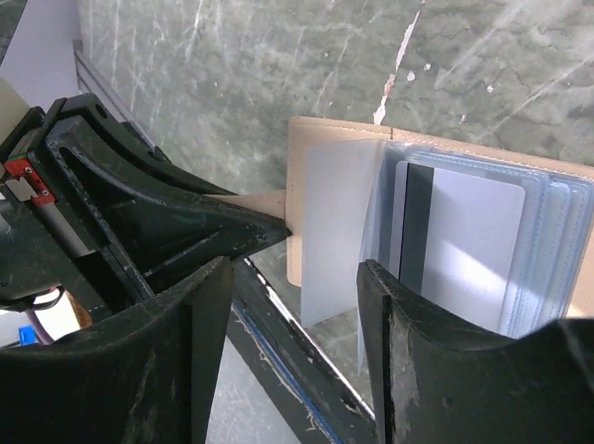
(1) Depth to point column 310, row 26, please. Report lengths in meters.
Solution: The depth is 0.205 meters.
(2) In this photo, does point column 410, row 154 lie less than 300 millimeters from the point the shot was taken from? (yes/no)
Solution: yes
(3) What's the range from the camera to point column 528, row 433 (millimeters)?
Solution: 42 millimeters or so.
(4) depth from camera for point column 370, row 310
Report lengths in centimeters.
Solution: Point column 370, row 310 sits about 12.1 centimeters away.
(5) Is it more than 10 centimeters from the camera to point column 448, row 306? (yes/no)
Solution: yes
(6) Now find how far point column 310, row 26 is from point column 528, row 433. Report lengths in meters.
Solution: About 0.207 meters.
